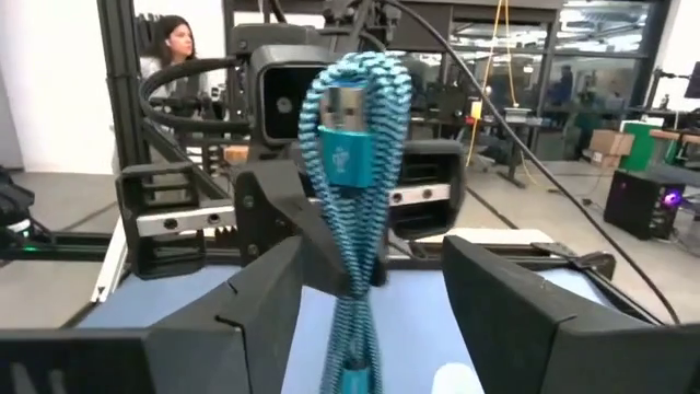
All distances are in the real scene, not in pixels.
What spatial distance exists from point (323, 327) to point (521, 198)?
3.425 m

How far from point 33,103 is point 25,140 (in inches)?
16.11

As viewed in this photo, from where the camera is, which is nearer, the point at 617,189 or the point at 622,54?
the point at 617,189

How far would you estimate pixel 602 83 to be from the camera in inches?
162.26

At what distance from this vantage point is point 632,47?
4.011 meters

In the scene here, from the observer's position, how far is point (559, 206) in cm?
324.2

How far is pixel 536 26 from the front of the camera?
389.7 centimetres

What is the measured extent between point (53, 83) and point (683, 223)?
572.2cm

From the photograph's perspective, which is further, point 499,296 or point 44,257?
point 44,257

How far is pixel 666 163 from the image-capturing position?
9.443 feet

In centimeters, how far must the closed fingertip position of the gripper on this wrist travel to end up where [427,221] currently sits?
10.7

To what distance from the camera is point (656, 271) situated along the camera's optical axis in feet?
7.114

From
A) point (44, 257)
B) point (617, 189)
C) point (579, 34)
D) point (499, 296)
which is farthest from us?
point (579, 34)

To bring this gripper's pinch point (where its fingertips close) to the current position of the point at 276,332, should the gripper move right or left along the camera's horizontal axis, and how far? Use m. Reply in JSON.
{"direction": "left", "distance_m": 0.026}

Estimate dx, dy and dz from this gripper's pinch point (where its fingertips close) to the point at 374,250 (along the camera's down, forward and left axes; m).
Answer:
(-0.001, 0.002, 0.002)

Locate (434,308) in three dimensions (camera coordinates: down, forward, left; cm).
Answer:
(15.4, 48.6, -11.8)

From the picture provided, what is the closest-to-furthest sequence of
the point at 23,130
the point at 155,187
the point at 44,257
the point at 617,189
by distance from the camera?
the point at 155,187, the point at 44,257, the point at 617,189, the point at 23,130

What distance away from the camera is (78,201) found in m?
3.010

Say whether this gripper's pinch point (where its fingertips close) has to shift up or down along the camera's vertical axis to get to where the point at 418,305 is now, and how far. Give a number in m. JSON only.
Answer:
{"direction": "down", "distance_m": 0.134}

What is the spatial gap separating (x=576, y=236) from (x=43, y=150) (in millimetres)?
4941

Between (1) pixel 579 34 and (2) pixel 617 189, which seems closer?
(2) pixel 617 189

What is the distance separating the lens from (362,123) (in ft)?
0.320

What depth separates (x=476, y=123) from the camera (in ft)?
11.624

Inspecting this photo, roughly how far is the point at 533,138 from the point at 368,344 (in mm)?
4633

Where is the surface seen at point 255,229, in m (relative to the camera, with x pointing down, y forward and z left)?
(0.016, 0.168, 0.044)

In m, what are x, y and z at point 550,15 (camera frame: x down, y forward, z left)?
(-1.962, 3.863, -2.222)

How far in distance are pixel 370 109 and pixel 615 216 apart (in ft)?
11.553
